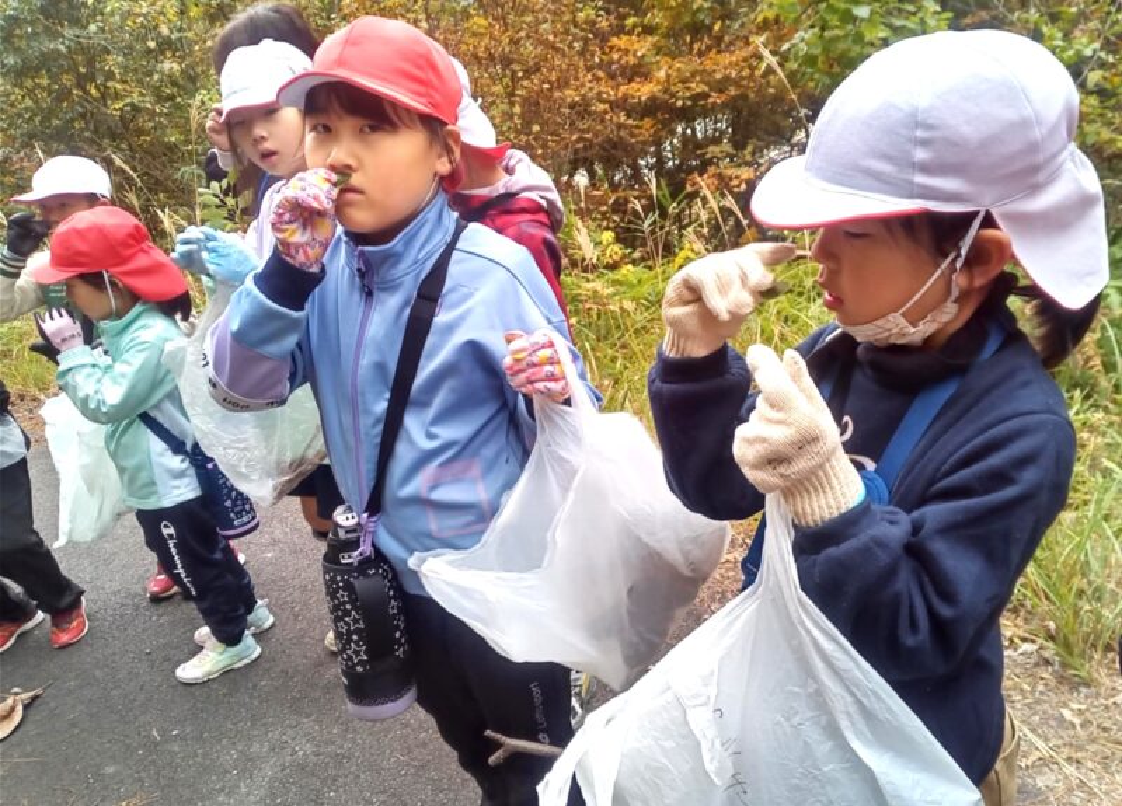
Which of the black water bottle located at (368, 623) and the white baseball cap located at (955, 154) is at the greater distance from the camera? the black water bottle
